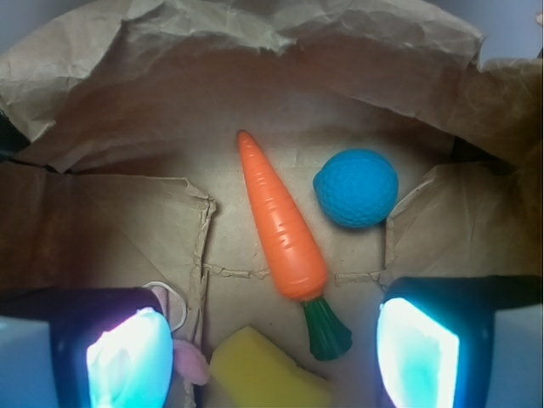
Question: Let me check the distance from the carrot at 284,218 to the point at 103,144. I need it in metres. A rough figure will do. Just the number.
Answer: 0.11

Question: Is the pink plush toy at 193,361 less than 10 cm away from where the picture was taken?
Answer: no

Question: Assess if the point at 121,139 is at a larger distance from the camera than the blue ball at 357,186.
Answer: yes

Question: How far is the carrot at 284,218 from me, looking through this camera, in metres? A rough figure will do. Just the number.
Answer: 0.14

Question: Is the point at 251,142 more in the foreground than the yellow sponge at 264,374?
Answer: no

